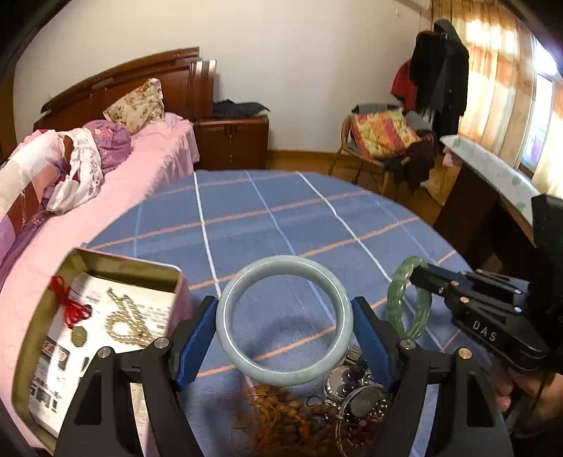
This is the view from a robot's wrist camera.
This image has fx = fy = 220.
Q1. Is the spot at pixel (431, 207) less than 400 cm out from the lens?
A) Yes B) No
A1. A

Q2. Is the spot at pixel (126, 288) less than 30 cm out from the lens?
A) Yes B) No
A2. A

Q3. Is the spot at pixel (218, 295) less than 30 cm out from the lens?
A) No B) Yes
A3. B

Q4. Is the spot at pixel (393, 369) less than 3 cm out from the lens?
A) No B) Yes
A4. A

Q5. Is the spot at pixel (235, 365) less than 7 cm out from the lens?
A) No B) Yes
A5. A

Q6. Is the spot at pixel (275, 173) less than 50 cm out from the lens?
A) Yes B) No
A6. A

